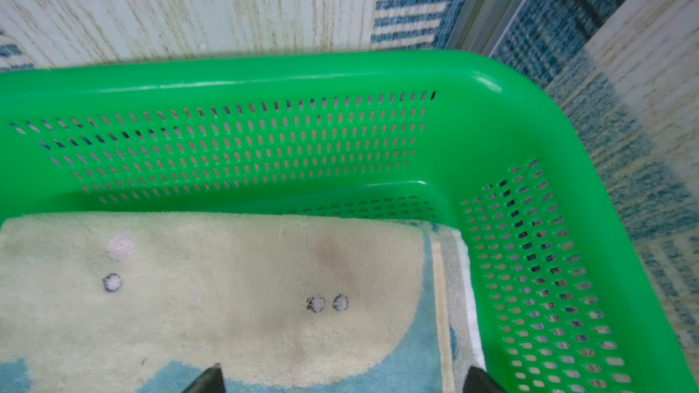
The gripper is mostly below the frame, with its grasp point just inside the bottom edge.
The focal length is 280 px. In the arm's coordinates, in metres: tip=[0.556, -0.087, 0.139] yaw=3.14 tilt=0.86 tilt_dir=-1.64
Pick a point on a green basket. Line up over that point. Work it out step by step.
Green basket: at (252, 69)
Where the gripper would land: (332, 374)
Gap right in the image ≈ -0.048 m
Gap up in the image ≈ 0.148 m
Image right, in the arm's axes = (cos(yaw), sin(yaw)) = (cos(3.14), sin(3.14)) = (-1.000, 0.002)
Image up, in the arm's axes = (-sin(yaw), cos(yaw)) = (-0.002, -1.000)
Move = gap right × image right + gap up × image up = -0.048 × (-1.000, 0.002) + 0.148 × (-0.002, -1.000) = (0.048, -0.148) m
Goal = tip + move = (0.556, -0.087) + (0.048, -0.148) = (0.604, -0.235) m
Distance to move = √(0.048² + (-0.148)²) = 0.156 m
Already lined up (within 0.02 m)? 0.156 ≥ 0.02, so no
